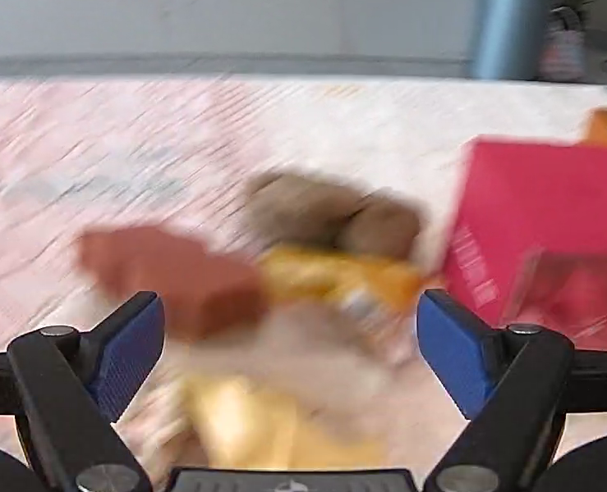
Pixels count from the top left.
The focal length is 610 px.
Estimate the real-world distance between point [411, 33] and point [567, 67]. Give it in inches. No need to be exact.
around 21 inches
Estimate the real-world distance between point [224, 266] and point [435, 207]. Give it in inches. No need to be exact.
around 9 inches
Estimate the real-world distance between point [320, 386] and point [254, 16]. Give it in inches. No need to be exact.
around 61 inches
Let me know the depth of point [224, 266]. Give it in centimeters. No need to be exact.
around 32 centimeters
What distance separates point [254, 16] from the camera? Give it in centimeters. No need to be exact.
around 169 centimeters
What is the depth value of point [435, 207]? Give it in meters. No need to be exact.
around 0.50 meters
